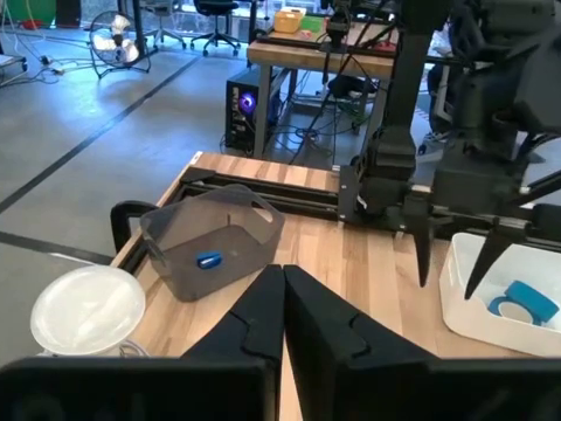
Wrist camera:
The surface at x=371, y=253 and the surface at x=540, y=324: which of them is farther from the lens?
The surface at x=371, y=253
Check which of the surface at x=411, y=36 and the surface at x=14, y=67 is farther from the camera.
The surface at x=14, y=67
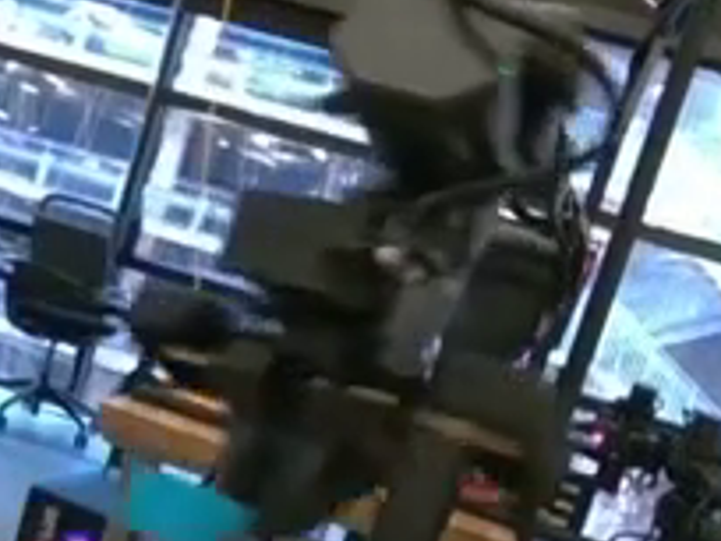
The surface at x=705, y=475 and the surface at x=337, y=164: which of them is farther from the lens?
The surface at x=337, y=164
